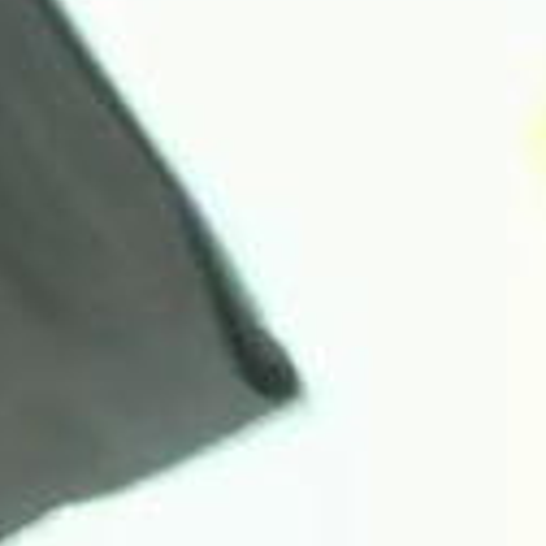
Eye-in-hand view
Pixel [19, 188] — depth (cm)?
roughly 23.1 centimeters
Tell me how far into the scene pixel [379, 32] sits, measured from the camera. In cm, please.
roughly 18.1 centimeters
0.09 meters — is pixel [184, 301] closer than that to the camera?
no
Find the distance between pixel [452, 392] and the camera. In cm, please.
roughly 20.6 centimeters
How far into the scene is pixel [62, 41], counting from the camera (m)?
roughly 0.209 meters
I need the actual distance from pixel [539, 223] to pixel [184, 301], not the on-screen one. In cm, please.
roughly 8.0 centimeters
